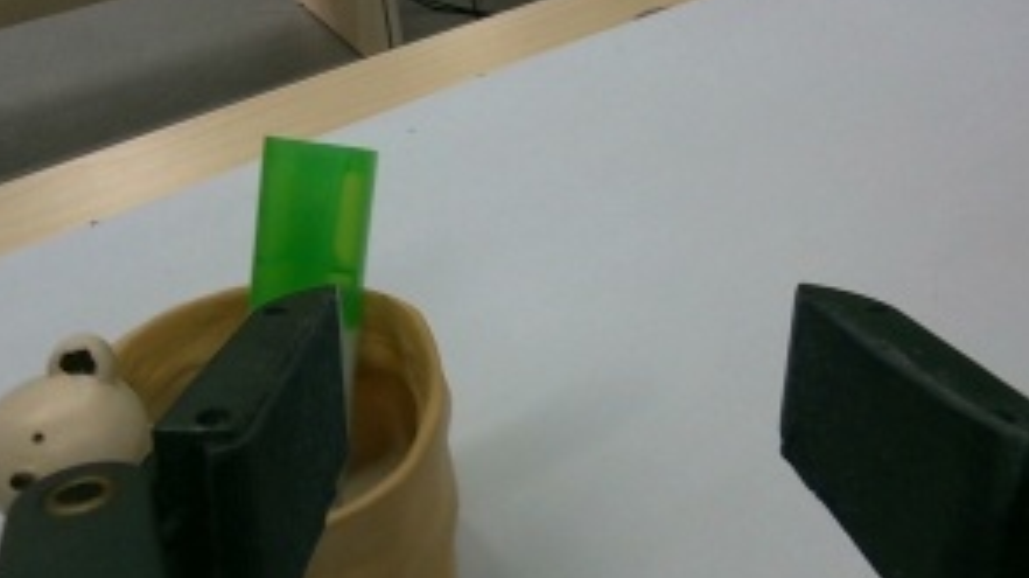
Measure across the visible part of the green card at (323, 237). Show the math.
Real span: about 2.3 cm
Opposite edges: (258, 231), (366, 242)
Span in the image = sqrt((366 - 258)^2 + (242 - 231)^2) = 109 px
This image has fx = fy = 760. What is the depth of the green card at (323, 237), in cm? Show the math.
Depth = focal length * real span / span in the image = 760 * 2.3 / 109 = 16.0 cm
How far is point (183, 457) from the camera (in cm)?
6.9
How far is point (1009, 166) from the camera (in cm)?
32.8
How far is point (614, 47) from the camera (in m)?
0.425
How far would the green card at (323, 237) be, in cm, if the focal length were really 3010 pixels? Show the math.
Depth = focal length * real span / span in the image = 3010 * 2.3 / 109 = 63.5 cm
